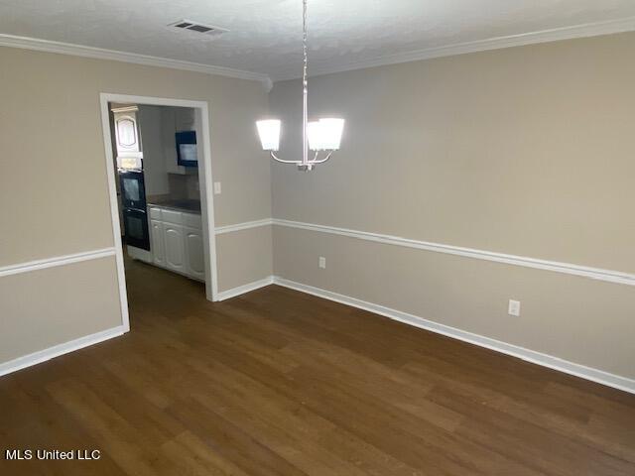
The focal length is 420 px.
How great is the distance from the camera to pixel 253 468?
2.23m

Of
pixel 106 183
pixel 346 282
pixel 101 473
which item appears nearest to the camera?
pixel 101 473

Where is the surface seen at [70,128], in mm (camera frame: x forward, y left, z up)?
(3246, 1898, 844)

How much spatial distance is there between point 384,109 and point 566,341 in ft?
7.83

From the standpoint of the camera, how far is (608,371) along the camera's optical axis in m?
2.97

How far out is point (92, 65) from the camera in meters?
3.30

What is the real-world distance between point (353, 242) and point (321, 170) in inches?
32.2

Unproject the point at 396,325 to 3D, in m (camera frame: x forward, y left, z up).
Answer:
(3.95, -0.74, -0.82)

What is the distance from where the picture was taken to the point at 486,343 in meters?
3.53

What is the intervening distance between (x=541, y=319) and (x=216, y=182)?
10.5 feet

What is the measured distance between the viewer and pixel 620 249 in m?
2.80

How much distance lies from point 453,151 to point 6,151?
10.9ft

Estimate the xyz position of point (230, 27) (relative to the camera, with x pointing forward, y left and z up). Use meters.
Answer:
(2.62, 0.54, 1.31)

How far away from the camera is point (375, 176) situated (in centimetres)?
396

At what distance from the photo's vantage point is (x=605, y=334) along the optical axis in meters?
2.94

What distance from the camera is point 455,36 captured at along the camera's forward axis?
115 inches

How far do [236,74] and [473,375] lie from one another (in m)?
3.52

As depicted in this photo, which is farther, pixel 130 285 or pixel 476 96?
pixel 130 285

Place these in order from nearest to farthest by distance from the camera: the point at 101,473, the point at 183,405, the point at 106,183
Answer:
the point at 101,473 < the point at 183,405 < the point at 106,183

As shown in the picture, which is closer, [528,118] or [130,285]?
[528,118]

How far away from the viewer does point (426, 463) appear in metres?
2.27

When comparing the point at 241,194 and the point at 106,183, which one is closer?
the point at 106,183

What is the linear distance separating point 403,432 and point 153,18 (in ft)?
9.28
